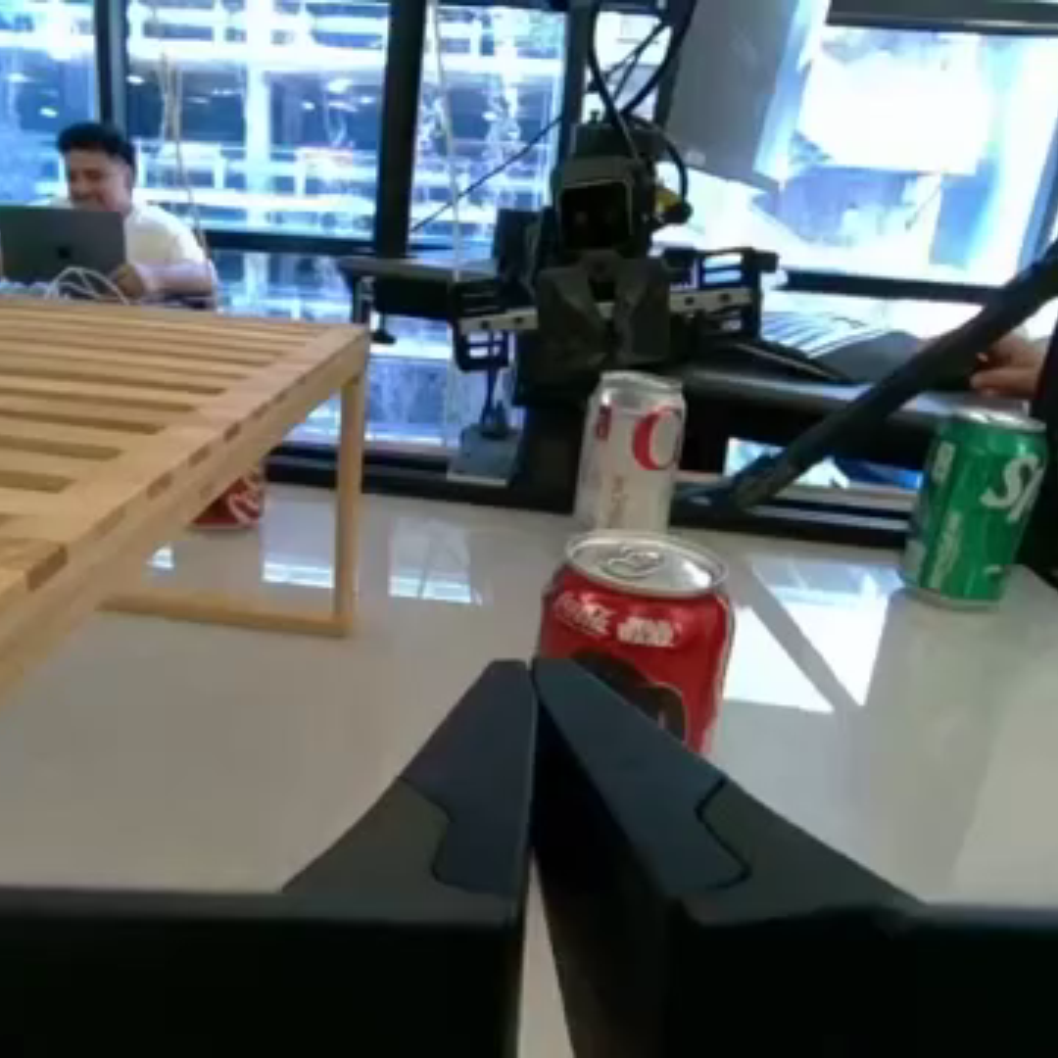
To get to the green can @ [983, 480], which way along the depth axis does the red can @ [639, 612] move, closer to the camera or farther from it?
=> Farther
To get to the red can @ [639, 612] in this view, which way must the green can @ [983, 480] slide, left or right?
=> Left
